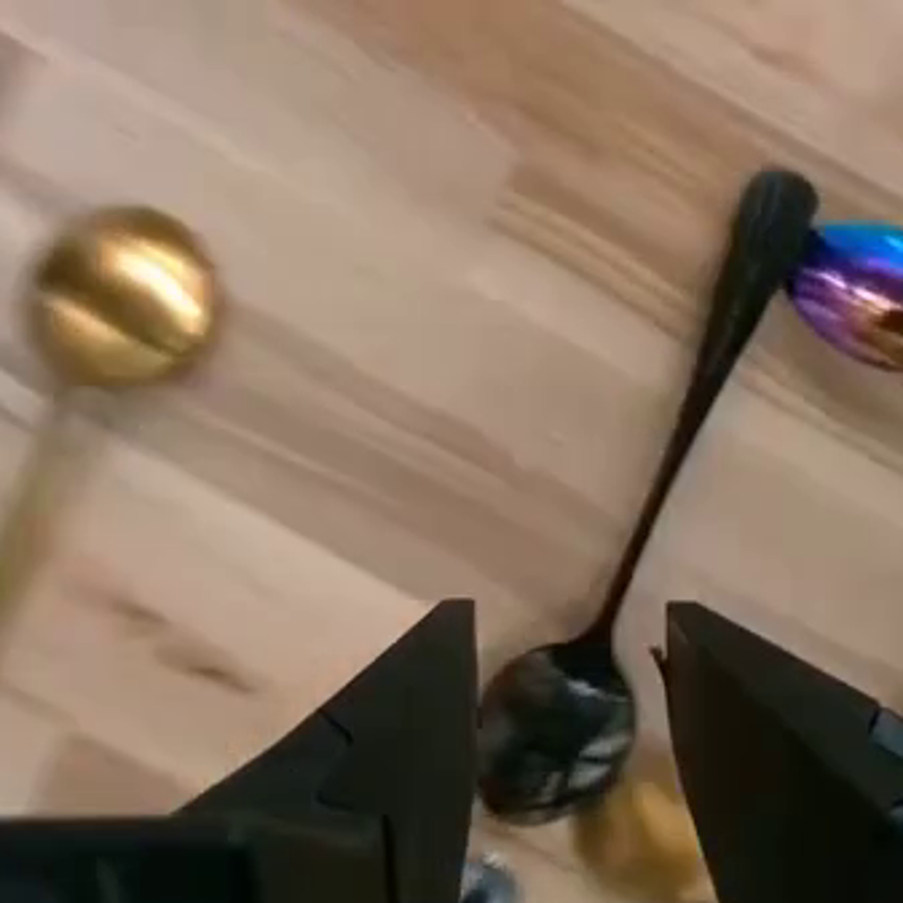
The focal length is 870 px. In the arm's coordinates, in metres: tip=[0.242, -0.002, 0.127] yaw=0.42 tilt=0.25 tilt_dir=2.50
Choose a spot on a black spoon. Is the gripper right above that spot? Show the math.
Black spoon: at (657, 510)
Going straight down, the gripper lands at: (597, 475)
Offset right in the picture ≈ 0.017 m
Offset up in the picture ≈ -0.010 m
Picture right, in the arm's axes = (cos(yaw), sin(yaw)) = (cos(0.42), sin(0.42)) = (0.913, 0.408)
Picture up, in the arm's axes = (-sin(yaw), cos(yaw)) = (-0.408, 0.913)
Move = offset right · picture right + offset up · picture up = 0.017 · (0.913, 0.408) + (-0.010) · (-0.408, 0.913) = (0.020, -0.002) m
New position = tip + move = (0.242, -0.002) + (0.020, -0.002) = (0.262, -0.004) m
Length of the move = √(0.020² + (-0.002)²) = 0.02010 m
Lined up (within 0.02 m)? 0.02010 ≥ 0.02, so no
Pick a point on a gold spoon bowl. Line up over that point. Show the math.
Gold spoon bowl: at (644, 837)
Going straight down, the gripper lands at: (597, 475)
Offset right in the picture ≈ 0.016 m
Offset up in the picture ≈ -0.105 m
Picture right, in the arm's axes = (cos(yaw), sin(yaw)) = (cos(0.42), sin(0.42)) = (0.913, 0.408)
Picture up, in the arm's axes = (-sin(yaw), cos(yaw)) = (-0.408, 0.913)
Move = offset right · picture right + offset up · picture up = 0.016 · (0.913, 0.408) + (-0.105) · (-0.408, 0.913) = (0.057, -0.089) m
New position = tip + move = (0.242, -0.002) + (0.057, -0.089) = (0.299, -0.091) m
Length of the move = √(0.057² + (-0.089)²) = 0.106 m
Lined up before the move (within 0.02 m)? 0.106 ≥ 0.02, so no
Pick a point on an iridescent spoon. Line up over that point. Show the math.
Iridescent spoon: at (885, 298)
Going straight down, the gripper lands at: (597, 475)
Offset right in the picture ≈ 0.073 m
Offset up in the picture ≈ 0.048 m
Picture right, in the arm's axes = (cos(yaw), sin(yaw)) = (cos(0.42), sin(0.42)) = (0.913, 0.408)
Picture up, in the arm's axes = (-sin(yaw), cos(yaw)) = (-0.408, 0.913)
Move = offset right · picture right + offset up · picture up = 0.073 · (0.913, 0.408) + 0.048 · (-0.408, 0.913) = (0.047, 0.074) m
New position = tip + move = (0.242, -0.002) + (0.047, 0.074) = (0.289, 0.072) m
Length of the move = √(0.047² + 0.074²) = 0.088 m
Lined up before the move (within 0.02 m)? 0.088 ≥ 0.02, so no
